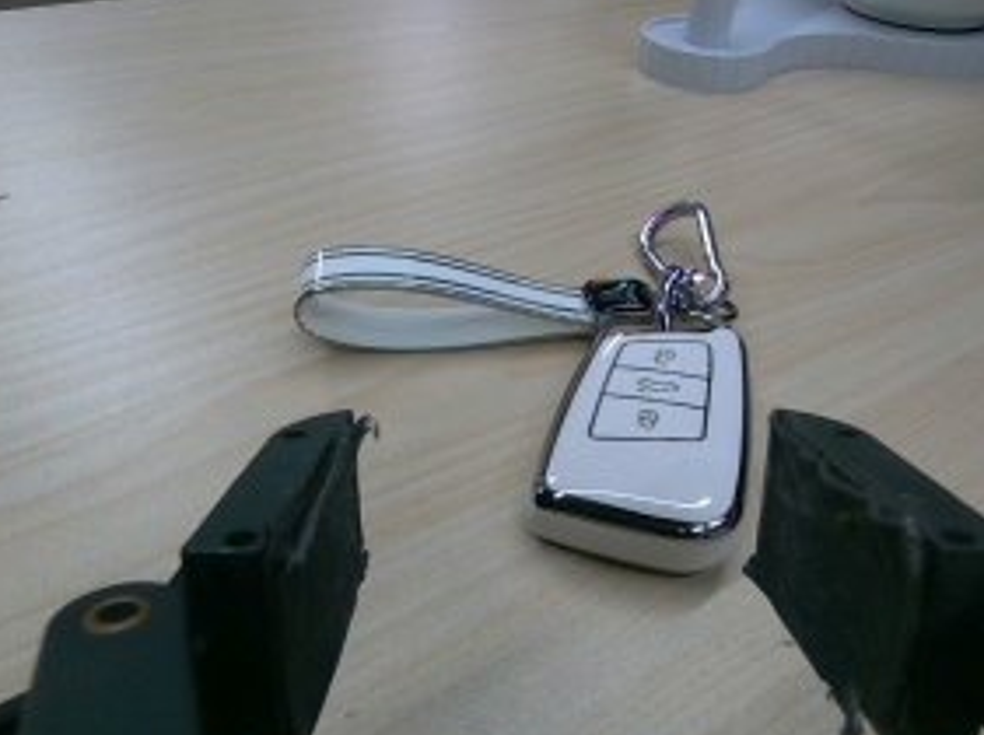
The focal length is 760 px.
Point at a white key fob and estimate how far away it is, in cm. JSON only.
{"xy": [642, 474], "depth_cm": 14.4}
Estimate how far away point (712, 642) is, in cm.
13.7
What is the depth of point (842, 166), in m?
0.285
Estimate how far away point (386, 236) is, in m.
0.232
